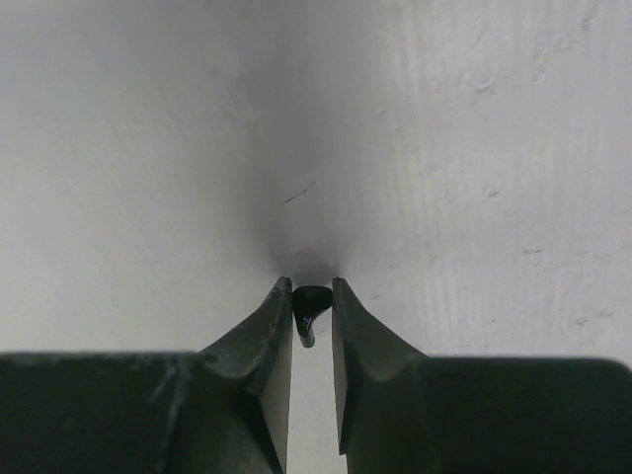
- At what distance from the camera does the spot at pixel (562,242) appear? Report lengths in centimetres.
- Depth: 14.2 cm.
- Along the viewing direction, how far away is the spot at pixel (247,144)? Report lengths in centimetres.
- Its depth is about 12.6 cm.
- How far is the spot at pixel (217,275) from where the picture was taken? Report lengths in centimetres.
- It's roughly 15.6 cm from the lens.
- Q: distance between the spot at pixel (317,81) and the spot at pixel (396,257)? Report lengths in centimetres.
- My estimate is 7.1 cm.
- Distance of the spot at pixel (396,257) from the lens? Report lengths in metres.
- That's 0.148 m.
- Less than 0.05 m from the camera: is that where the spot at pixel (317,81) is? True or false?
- false
